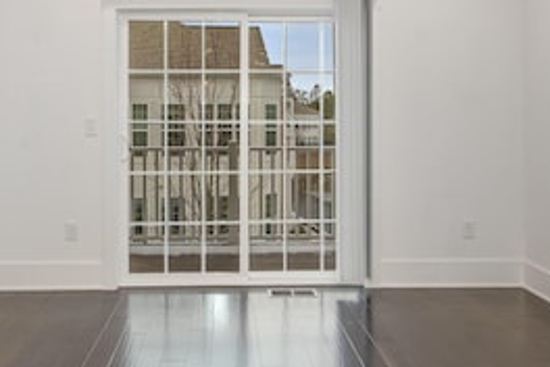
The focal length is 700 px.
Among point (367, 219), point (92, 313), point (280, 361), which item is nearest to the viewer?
point (280, 361)

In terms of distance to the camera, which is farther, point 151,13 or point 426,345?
point 151,13

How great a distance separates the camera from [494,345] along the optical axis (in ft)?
12.3

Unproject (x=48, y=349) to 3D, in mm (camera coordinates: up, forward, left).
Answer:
(-812, 3527, 1126)

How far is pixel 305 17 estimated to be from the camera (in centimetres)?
489

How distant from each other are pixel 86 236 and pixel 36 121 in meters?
0.84

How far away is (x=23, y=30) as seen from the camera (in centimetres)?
455

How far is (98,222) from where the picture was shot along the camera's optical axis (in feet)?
15.5

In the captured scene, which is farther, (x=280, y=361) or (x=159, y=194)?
(x=159, y=194)

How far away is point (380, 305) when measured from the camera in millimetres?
4471

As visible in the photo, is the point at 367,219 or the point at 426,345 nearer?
the point at 426,345

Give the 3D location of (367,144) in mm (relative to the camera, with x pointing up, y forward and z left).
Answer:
(278, 4896, -632)

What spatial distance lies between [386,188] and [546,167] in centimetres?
102

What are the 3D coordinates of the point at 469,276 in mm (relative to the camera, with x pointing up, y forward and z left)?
(-614, 4990, -1319)

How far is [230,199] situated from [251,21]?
1.26m

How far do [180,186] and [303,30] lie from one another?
1.41 metres

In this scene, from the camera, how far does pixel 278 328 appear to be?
3.93 meters

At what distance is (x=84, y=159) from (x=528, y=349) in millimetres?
2885

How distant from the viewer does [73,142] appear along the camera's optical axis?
4647mm

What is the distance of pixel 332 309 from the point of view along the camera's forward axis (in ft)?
14.3

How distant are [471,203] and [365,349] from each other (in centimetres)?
175

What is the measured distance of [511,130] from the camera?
492 centimetres

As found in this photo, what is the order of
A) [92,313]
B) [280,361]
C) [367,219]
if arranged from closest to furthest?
[280,361] < [92,313] < [367,219]
